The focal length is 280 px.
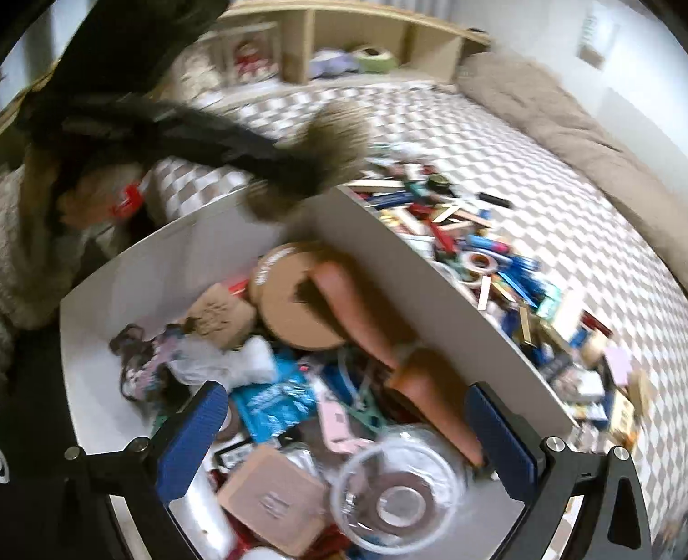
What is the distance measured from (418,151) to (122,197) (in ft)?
1.99

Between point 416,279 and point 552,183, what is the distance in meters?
0.69

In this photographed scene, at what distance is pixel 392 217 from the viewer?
371 millimetres

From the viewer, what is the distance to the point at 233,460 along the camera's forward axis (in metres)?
0.18

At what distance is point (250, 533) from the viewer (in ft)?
0.45

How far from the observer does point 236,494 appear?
143 mm

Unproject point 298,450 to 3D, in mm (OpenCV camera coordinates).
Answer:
(-36, 132, 188)

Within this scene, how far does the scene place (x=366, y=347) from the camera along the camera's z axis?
21.5 cm

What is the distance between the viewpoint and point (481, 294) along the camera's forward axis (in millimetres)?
310

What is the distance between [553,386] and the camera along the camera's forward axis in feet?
0.73

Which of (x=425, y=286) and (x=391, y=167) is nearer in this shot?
(x=425, y=286)

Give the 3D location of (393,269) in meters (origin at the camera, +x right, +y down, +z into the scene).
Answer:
(0.040, -0.008, 0.222)

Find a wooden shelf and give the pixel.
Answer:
(345, 40)

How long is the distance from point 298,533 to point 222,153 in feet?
0.73

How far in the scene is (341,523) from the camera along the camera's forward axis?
12.7 centimetres

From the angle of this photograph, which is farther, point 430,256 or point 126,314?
point 430,256

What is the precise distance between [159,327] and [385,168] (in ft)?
1.29

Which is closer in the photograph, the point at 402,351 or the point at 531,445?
the point at 531,445
